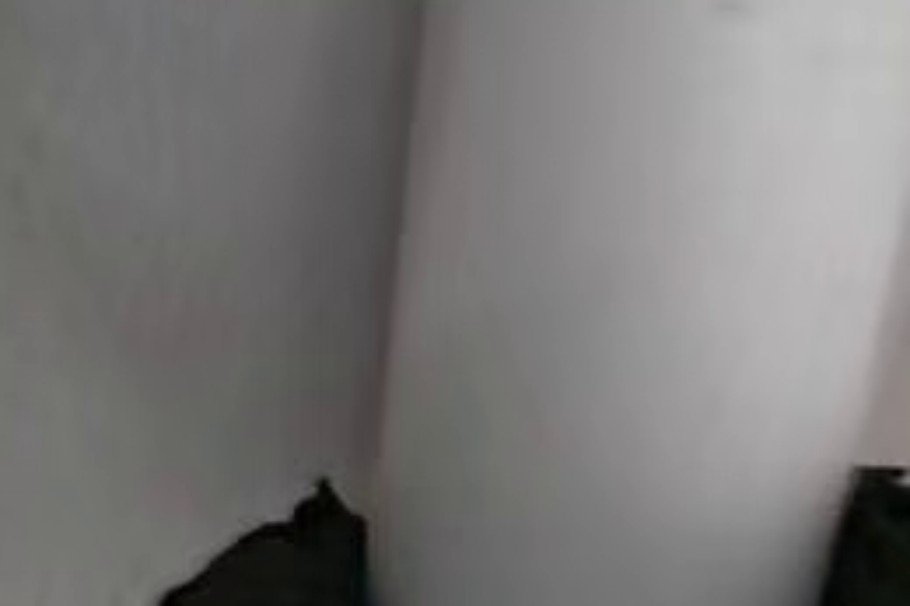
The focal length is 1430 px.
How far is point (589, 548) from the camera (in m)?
0.08
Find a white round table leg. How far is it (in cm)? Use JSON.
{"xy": [687, 19], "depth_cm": 7.4}
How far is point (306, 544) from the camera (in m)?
0.09
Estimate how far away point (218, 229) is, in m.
0.10
